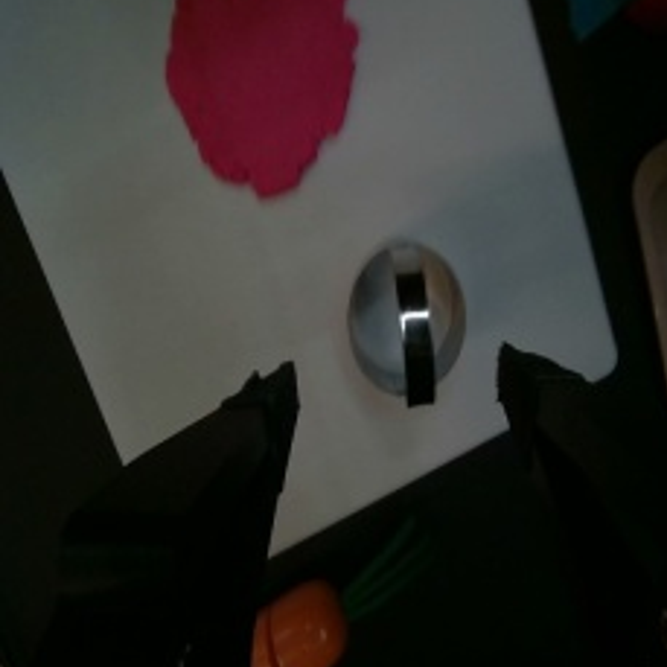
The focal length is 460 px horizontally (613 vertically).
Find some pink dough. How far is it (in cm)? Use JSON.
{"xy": [260, 65], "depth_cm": 22.5}
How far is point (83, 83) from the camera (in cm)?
22.2
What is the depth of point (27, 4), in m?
0.22
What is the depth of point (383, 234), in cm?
24.0
